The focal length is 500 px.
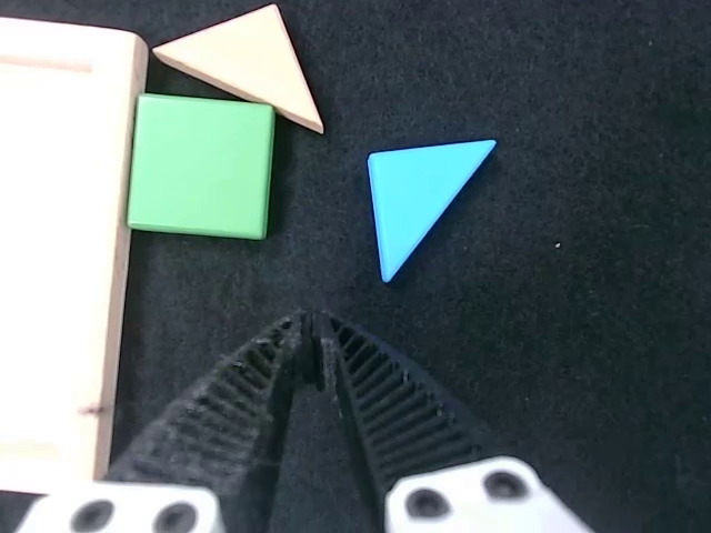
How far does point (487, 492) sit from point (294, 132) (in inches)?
4.03

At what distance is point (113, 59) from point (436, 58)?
0.289 feet

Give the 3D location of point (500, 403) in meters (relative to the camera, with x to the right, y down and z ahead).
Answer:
(0.043, 0.041, 0.143)

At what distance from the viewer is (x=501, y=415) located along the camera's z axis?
14.3cm

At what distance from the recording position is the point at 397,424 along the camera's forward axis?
9.2 centimetres

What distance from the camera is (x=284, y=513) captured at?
14.1cm

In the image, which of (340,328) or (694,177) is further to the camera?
(694,177)

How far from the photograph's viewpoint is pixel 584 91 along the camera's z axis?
0.144 meters

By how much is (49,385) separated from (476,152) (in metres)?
0.132

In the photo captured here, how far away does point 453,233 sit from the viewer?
0.468 feet

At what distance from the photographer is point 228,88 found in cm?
13.9

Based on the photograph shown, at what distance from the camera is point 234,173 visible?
0.135m

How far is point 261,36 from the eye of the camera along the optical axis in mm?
137

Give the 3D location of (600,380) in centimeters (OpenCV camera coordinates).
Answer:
(7.1, 3.5, 14.4)

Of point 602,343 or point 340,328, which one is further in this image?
point 602,343

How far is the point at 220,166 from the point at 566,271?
10.0 centimetres

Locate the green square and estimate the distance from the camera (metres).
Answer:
(200,168), 0.135 metres
